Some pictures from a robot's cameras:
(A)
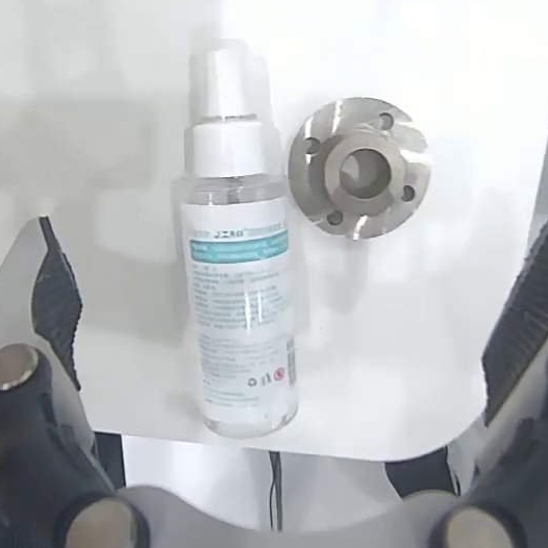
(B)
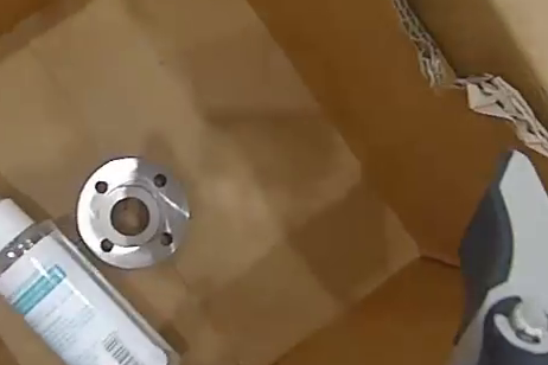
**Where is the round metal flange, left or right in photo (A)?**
Right

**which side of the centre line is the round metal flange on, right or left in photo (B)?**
Left

